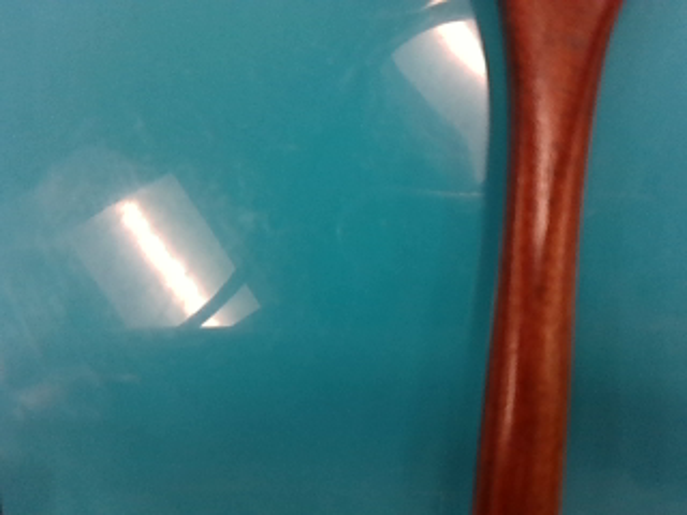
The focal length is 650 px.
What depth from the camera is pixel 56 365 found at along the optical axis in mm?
80

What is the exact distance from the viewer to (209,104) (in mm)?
81

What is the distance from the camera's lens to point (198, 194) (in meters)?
0.08

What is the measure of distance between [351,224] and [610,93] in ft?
0.12

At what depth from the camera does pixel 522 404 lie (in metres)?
0.07

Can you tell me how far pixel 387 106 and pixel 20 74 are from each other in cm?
4.5

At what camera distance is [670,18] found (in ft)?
0.26

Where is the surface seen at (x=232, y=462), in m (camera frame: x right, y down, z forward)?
(-0.015, 0.025, 0.080)

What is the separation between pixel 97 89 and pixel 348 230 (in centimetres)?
3.5

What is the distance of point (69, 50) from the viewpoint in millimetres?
81

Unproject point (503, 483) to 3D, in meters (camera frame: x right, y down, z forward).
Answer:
(0.017, 0.026, 0.076)

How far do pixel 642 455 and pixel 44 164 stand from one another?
80mm

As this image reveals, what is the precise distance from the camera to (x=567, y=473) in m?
0.08

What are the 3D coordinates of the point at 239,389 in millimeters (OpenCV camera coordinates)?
(-14, 16, 80)

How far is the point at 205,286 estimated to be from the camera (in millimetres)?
80

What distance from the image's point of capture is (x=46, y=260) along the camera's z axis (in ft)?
0.26

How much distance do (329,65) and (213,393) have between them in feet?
0.14

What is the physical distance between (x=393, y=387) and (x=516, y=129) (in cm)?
3.4
